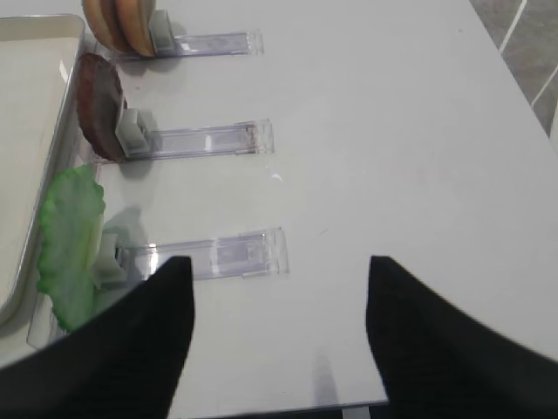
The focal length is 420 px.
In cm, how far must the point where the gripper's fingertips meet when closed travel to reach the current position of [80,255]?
21.4

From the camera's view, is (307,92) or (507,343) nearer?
(507,343)

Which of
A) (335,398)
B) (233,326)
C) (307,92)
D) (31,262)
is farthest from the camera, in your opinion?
(307,92)

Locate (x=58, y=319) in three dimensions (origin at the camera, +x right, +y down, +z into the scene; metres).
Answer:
(-0.133, 0.074, 0.257)

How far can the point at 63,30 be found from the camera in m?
0.500

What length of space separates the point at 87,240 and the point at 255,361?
0.147 m

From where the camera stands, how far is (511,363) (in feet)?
0.221

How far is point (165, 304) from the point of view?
0.095m

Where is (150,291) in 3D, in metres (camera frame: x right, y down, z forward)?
(-0.029, 0.021, 0.094)

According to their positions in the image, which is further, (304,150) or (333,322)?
(304,150)

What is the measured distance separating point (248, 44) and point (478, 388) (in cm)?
49.1

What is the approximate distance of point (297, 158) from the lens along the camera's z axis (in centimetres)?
40.9

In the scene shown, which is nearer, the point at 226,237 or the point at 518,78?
the point at 226,237

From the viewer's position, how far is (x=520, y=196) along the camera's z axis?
0.387 m

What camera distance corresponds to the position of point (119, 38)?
1.432 ft

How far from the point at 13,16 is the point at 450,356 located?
62.2cm

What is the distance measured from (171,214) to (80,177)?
8.9 cm

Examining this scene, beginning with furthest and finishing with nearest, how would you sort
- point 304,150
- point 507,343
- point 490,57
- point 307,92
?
point 490,57 → point 307,92 → point 304,150 → point 507,343

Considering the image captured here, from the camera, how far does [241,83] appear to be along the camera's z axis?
1.533 feet

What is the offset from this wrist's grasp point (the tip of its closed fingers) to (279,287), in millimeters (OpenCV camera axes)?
(-1, 47, 214)

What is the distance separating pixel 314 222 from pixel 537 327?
7.34 inches

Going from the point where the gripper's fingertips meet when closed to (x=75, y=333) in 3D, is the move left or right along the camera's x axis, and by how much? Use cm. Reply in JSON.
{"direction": "left", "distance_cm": 3.7}

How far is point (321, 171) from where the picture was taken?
15.79 inches

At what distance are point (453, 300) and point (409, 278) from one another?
259 millimetres

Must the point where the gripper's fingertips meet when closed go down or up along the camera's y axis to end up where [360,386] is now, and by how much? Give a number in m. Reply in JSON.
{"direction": "down", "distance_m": 0.107}

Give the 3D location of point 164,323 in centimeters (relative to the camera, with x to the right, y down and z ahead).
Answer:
(-2.6, 2.8, 9.4)

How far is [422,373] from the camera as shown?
83mm
